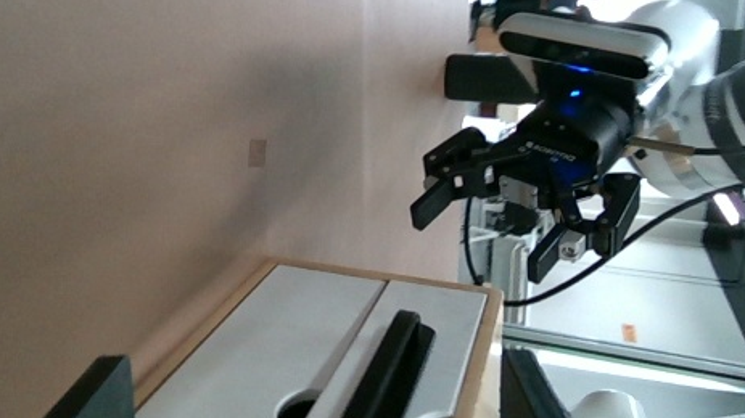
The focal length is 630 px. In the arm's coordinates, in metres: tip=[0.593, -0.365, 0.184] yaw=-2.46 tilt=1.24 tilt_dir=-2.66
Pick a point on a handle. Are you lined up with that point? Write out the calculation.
Handle: pixel (374, 412)
Spot straight below the gripper: left of the picture
Offset right in the picture ≈ 0.131 m
Offset up in the picture ≈ -0.128 m
Picture right, in the arm's axes = (cos(yaw), sin(yaw)) = (cos(-2.46), sin(-2.46)) = (-0.777, -0.630)
Picture up, in the arm's axes = (-sin(yaw), cos(yaw)) = (0.630, -0.777)
Move = offset right · picture right + offset up · picture up = 0.131 · (-0.777, -0.630) + (-0.128) · (0.630, -0.777) = (-0.182, 0.017) m
Target = tip + move = (0.593, -0.365) + (-0.182, 0.017) = (0.411, -0.348) m
Length of the move = √((-0.182)² + 0.017²) = 0.183 m
Lined up (within 0.02 m)? 0.183 ≥ 0.02, so no
